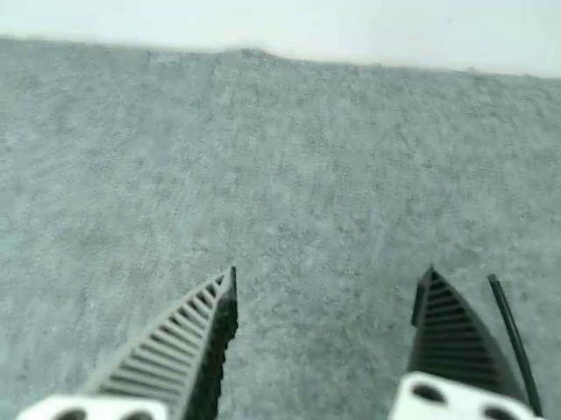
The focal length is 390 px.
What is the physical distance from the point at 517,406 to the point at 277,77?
0.278 m

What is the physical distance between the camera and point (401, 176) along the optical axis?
26.4 centimetres

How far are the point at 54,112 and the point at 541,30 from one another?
0.365 m

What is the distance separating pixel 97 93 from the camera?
28.9 centimetres

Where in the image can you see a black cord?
[513,342]

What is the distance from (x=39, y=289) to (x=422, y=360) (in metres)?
0.203

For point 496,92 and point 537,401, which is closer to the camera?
point 537,401

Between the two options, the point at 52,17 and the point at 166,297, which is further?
the point at 52,17

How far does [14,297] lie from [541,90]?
39.6cm

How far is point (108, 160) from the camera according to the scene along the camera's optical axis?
0.259m

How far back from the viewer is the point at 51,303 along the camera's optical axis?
20.8 centimetres

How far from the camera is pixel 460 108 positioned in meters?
0.301

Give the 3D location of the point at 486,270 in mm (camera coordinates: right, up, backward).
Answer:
(122, -35, -232)

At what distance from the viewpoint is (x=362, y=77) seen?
1.027 feet

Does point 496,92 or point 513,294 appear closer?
point 513,294

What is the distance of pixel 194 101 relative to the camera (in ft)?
0.953

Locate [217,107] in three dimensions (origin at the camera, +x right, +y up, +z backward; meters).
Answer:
(-0.044, 0.076, -0.289)

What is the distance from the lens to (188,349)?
90mm
